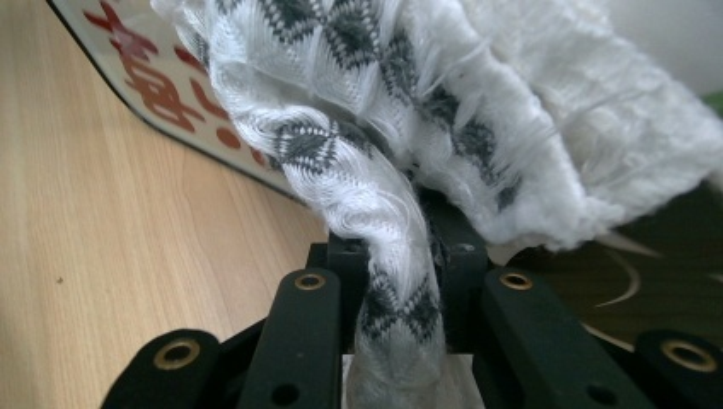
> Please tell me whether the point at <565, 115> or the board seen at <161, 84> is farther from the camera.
The board seen at <161, 84>
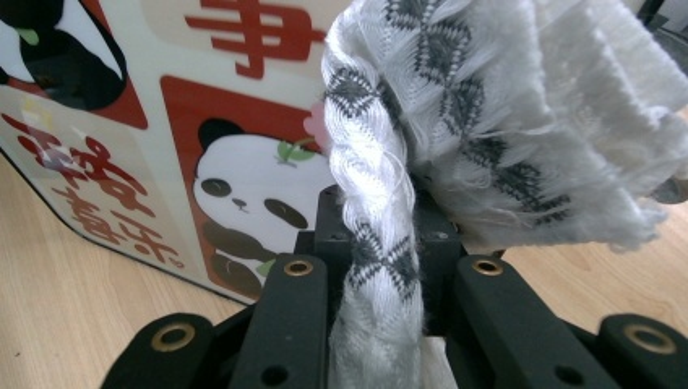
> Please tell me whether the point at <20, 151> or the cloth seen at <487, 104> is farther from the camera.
The point at <20, 151>
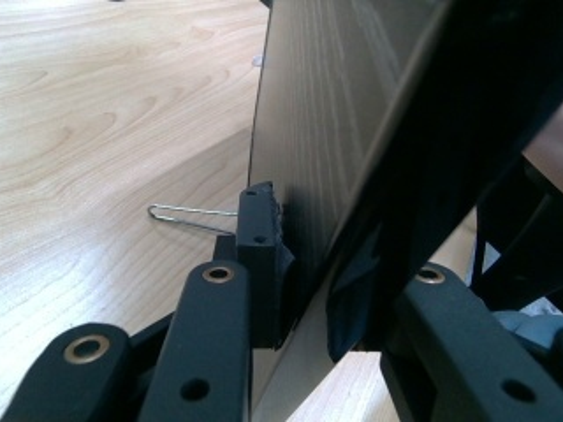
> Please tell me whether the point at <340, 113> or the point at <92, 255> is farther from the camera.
The point at <92, 255>
